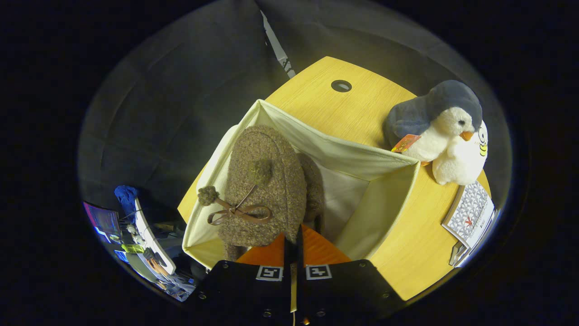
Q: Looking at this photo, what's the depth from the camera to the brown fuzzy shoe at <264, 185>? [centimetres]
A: 12.7 cm
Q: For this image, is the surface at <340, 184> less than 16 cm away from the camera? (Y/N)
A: N
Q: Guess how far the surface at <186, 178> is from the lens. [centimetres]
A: 74.6 cm
